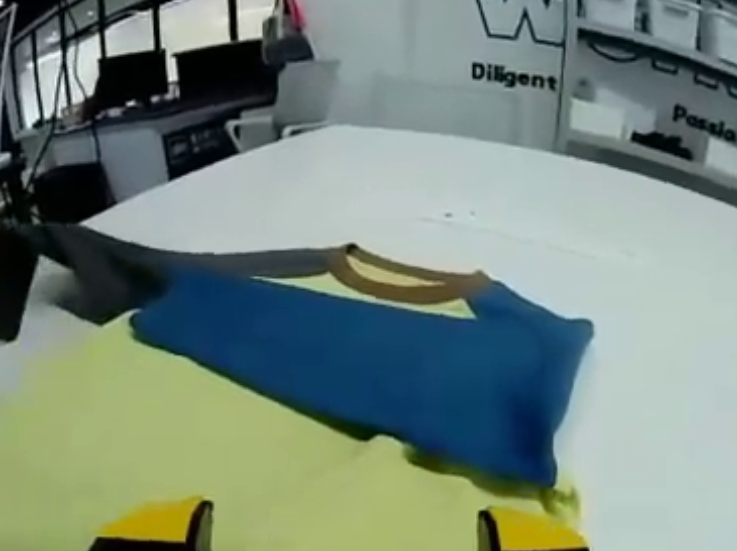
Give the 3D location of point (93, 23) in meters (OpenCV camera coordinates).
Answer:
(-3.120, -3.108, 3.608)

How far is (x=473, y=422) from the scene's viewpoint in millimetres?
211

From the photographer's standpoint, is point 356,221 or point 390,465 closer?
point 390,465

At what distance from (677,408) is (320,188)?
514 millimetres

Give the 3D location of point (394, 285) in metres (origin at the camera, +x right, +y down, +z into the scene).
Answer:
(0.021, 0.008, 0.344)

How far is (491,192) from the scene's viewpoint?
60.7cm

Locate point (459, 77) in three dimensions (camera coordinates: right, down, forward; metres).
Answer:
(0.584, -1.251, 2.446)

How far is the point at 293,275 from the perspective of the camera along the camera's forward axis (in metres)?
0.364

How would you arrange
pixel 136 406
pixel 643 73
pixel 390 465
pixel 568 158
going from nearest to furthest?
pixel 390 465
pixel 136 406
pixel 568 158
pixel 643 73

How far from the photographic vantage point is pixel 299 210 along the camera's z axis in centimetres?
51.9

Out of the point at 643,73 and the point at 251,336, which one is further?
the point at 643,73

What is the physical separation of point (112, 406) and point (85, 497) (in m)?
0.068

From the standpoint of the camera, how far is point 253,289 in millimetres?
328

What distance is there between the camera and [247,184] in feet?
2.079

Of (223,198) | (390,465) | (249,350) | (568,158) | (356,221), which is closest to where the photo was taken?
(390,465)

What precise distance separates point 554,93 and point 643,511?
2649 millimetres

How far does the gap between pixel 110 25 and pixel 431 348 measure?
5.307 m

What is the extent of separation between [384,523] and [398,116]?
3.755 ft

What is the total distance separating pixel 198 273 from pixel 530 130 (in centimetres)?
255.7

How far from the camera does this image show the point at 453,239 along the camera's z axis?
449 mm

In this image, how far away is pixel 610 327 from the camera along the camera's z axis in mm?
308

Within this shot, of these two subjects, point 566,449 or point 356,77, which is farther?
point 356,77

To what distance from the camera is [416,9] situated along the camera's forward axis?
91.15 inches
